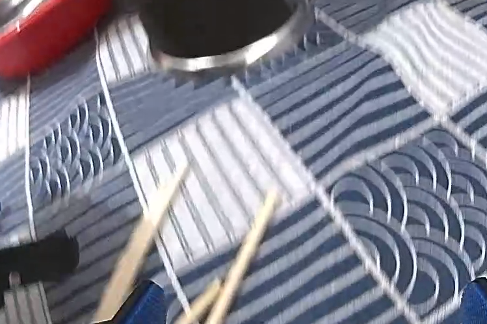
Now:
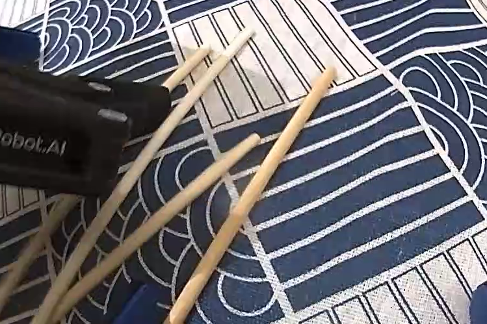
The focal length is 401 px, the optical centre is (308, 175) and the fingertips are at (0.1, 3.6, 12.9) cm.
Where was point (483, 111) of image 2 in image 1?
[418, 211]
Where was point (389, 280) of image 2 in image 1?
out of view
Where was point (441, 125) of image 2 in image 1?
[373, 238]
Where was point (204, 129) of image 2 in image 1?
[168, 269]
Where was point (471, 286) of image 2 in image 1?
out of view
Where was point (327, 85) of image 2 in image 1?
[268, 215]
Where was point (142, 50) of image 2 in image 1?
[110, 189]
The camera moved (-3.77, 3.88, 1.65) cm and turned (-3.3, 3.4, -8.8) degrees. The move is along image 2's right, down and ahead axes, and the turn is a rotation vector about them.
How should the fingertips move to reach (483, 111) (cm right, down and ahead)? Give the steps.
Match in image 1: (418, 211)
Lens distortion: too large to triangulate
Depth: about 15.3 cm
Right of the camera: about 7.2 cm
Down from the camera: about -2.7 cm
Offset = (right, down, depth) - fingertips = (7.2, -2.7, 15.3) - (0.1, 3.6, 12.9) = (7.1, -6.3, 2.4) cm
Between the fingers? no
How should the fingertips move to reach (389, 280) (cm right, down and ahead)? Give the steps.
Match in image 1: out of view, so can't triangulate
Depth: about 11.9 cm
Right of the camera = (x - centre x) * depth / focal length = (389 - 308) * 11.9 / 401 = 2.4 cm
Down from the camera = (y - centre y) * depth / focal length = (280 - 175) * 11.9 / 401 = 3.1 cm
Offset = (right, down, depth) - fingertips = (2.4, 3.1, 11.9) - (0.1, 3.6, 12.9) = (2.3, -0.5, -1.0) cm
Between the fingers? maybe
